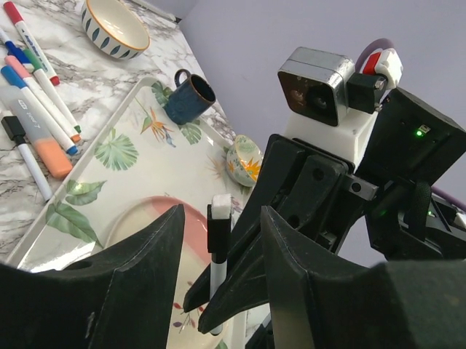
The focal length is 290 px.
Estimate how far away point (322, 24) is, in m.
0.629
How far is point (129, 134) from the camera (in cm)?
43.1
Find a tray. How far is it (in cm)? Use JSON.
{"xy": [143, 156], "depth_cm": 43.1}
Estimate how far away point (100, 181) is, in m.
0.357
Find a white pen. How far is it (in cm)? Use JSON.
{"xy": [51, 109], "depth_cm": 34.4}
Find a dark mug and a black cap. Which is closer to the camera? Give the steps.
Dark mug: pixel (193, 97), depth ≈ 49.3 cm
Black cap: pixel (12, 125), depth ≈ 29.9 cm
Depths: 29.9 < 49.3
Closer: black cap
